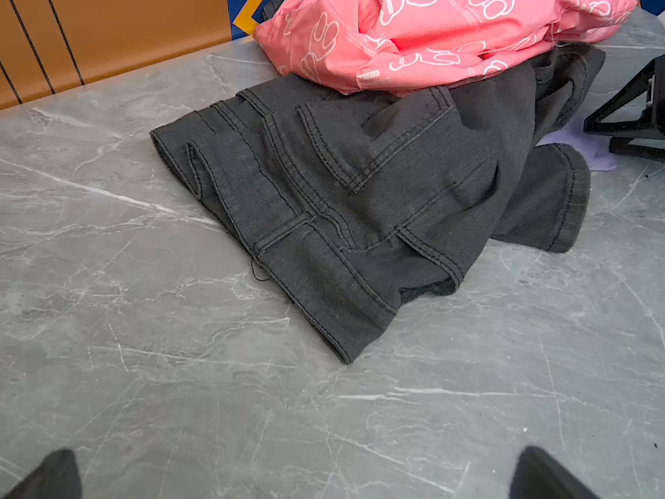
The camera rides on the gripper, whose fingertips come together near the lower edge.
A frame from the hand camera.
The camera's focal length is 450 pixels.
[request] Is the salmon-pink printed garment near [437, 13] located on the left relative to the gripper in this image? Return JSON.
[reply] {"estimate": false}
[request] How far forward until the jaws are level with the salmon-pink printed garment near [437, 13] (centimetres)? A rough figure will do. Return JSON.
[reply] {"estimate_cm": 39}
